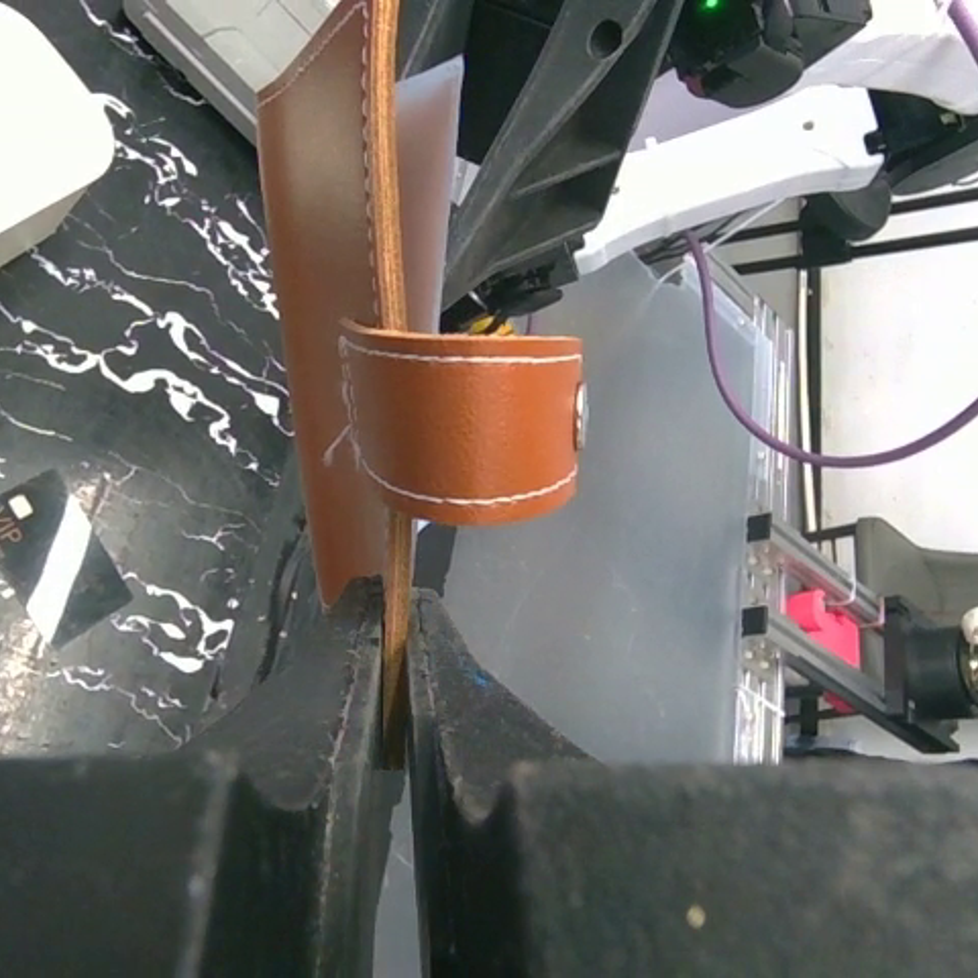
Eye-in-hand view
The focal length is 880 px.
Sweeping your eyes across from the right edge, would the thin credit card at (x=33, y=520) be seen before or after the midpoint?
after
If this photo were mirrored side-to-side, on which side of centre would the thin credit card at (x=33, y=520) be: left or right?
right
